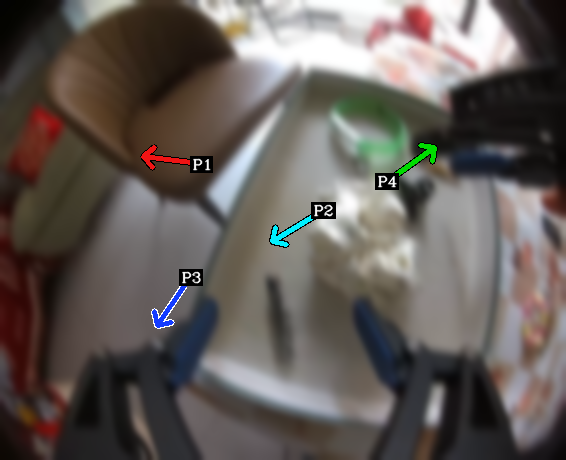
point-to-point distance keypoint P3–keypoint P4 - 95.4 cm.
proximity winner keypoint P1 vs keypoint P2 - Keypoint P2.
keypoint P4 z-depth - 10.7 cm.
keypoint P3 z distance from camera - 72.3 cm.
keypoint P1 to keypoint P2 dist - 42.4 cm.
